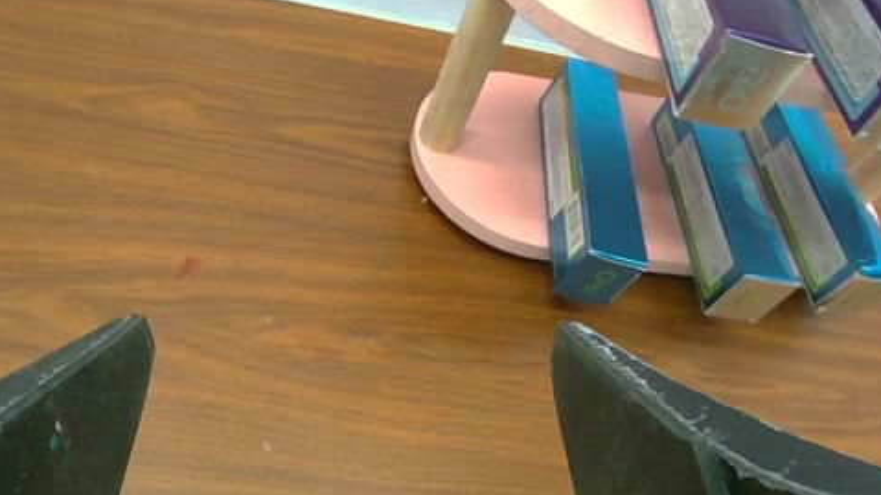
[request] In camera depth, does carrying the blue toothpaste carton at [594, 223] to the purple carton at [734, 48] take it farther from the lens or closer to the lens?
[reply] Closer
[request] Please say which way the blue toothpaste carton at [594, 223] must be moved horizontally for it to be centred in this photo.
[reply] Left
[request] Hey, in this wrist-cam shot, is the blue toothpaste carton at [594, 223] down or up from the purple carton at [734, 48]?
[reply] Down
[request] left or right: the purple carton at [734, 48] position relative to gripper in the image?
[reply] Right
